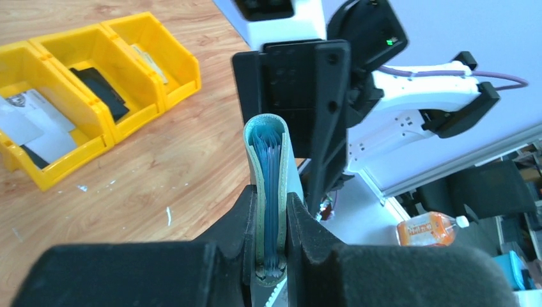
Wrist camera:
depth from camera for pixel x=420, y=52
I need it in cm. It's 72.6 cm away.
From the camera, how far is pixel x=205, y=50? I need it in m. Roughly 0.738 m from the viewpoint.
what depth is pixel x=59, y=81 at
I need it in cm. 39.5 cm or so.
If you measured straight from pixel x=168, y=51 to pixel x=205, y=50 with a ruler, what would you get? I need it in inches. Around 6.6 in, point to point.
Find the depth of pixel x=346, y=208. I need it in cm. 81.0 cm, roughly.
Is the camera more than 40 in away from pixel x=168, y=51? No.
